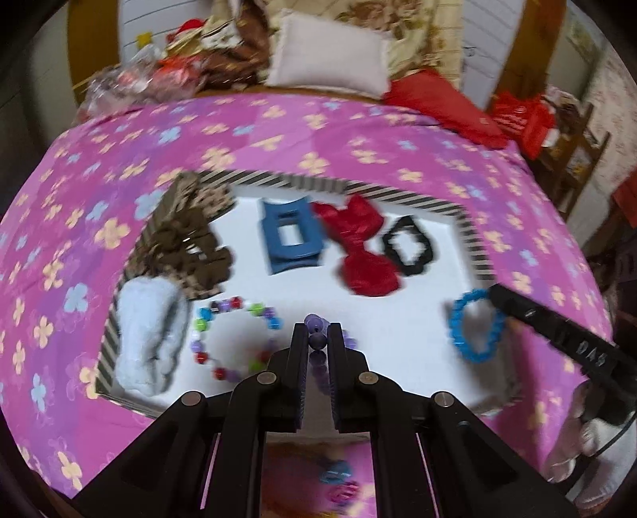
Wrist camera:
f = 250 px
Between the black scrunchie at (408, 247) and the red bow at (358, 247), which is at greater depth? the black scrunchie
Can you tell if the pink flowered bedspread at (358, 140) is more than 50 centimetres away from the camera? no
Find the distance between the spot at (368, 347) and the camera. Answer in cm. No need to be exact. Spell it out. eighteen centimetres
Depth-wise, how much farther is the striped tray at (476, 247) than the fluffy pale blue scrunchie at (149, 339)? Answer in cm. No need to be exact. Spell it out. ten centimetres
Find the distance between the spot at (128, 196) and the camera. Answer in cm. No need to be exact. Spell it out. twenty-four centimetres
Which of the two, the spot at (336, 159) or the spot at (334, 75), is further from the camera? the spot at (334, 75)
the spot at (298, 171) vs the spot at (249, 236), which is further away the spot at (298, 171)
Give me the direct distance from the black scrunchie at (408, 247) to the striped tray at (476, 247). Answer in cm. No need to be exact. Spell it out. eight centimetres
